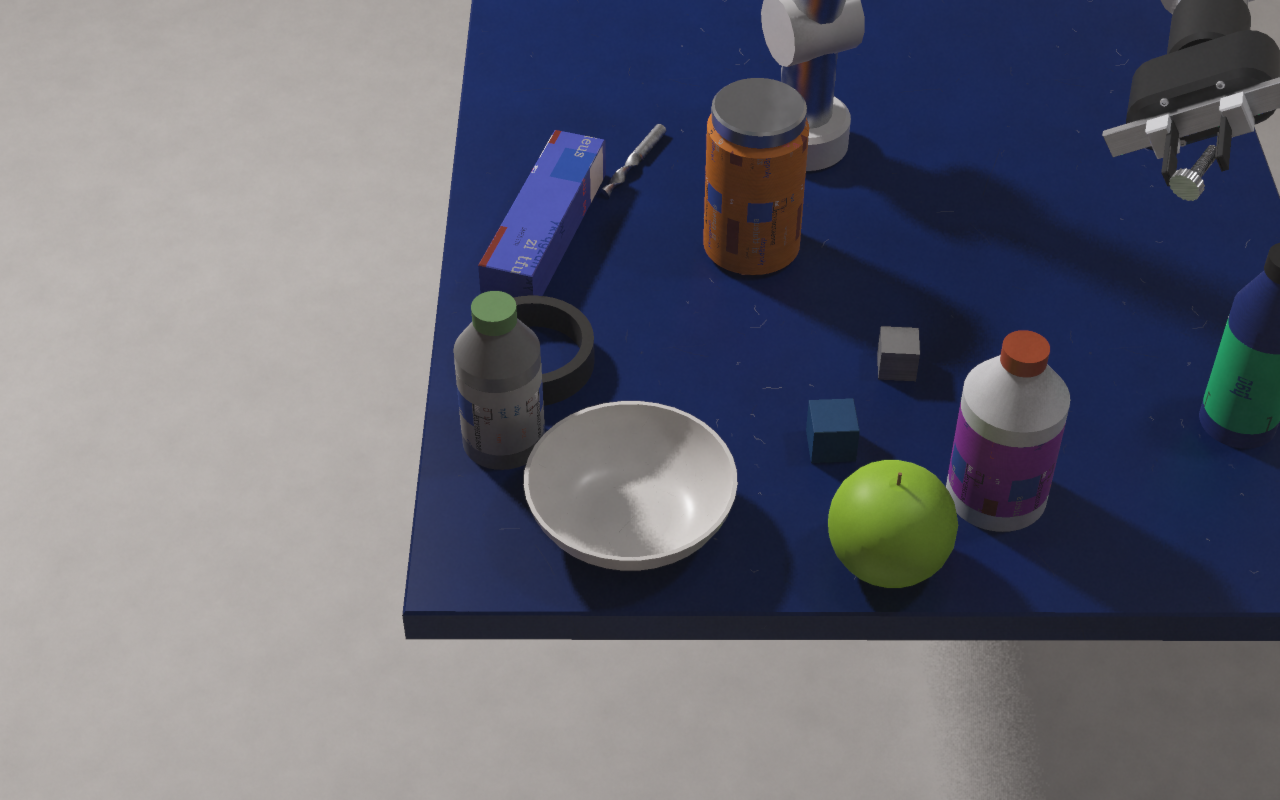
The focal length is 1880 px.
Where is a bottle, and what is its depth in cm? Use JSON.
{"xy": [1008, 436], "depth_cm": 121.4}
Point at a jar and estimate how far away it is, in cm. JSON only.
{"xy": [755, 176], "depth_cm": 138.2}
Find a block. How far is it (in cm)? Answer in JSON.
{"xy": [898, 353], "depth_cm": 136.1}
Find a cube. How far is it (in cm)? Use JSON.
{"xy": [832, 430], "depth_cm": 130.2}
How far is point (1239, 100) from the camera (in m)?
1.09
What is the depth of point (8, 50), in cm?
321.0
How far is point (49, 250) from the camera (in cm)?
285.2
